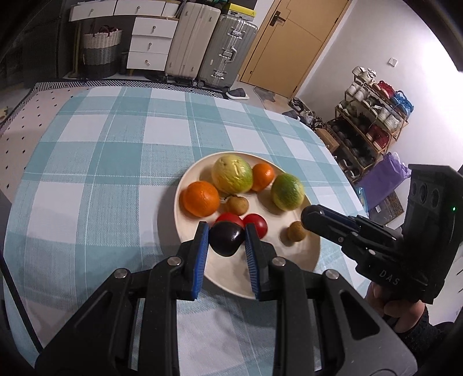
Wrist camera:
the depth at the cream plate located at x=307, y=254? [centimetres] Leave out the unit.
22.8
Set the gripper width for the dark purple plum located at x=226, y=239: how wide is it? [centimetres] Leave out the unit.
2.5
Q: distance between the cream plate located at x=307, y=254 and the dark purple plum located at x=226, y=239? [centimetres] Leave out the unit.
17.3
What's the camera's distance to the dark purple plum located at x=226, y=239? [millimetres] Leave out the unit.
122
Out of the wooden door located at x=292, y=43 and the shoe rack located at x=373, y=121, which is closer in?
shoe rack
